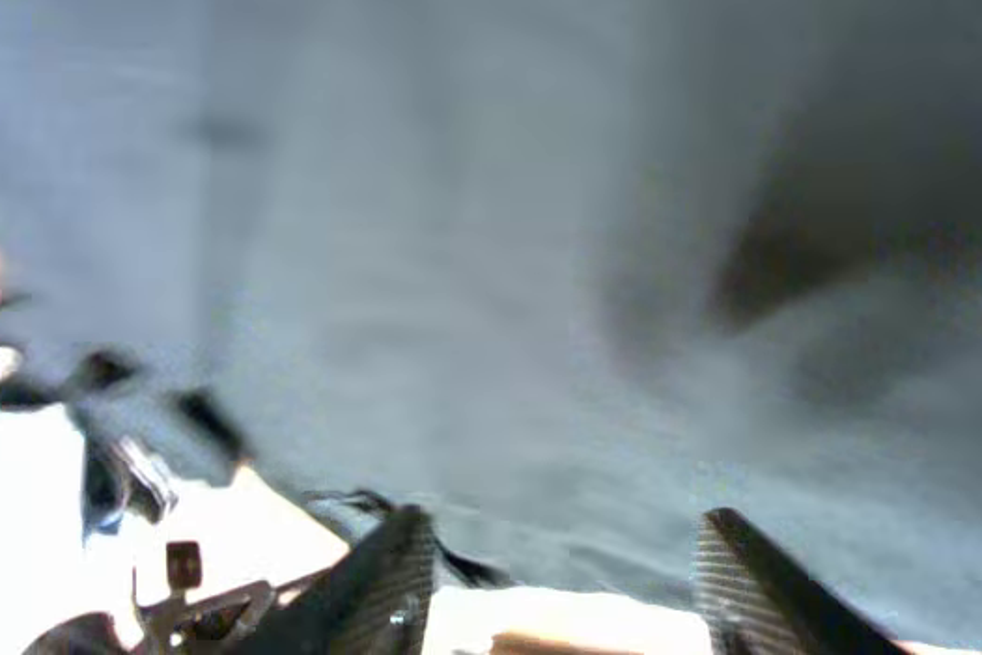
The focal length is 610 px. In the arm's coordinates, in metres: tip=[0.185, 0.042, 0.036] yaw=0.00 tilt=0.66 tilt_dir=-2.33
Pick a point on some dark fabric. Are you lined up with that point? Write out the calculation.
Dark fabric: pixel (603, 256)
Spot straight below the gripper: (679, 325)
Offset right in the picture ~ -0.017 m
Offset up in the picture ~ 0.011 m
Picture right, in the arm's axes = (cos(yaw), sin(yaw)) = (cos(0.00), sin(0.00)) = (1.000, 0.000)
Picture up, in the arm's axes = (-sin(yaw), cos(yaw)) = (0.000, 1.000)
Move = offset right * picture right + offset up * picture up = -0.017 * (1.000, 0.000) + 0.011 * (0.000, 1.000) = (-0.017, 0.011) m
Target = tip + move = (0.185, 0.042) + (-0.017, 0.011) = (0.168, 0.053) m
Distance to move = sqrt((-0.017)**2 + 0.011**2) = 0.02025 m
Lined up (within 0.02 m)? 0.02025 >= 0.02, so no
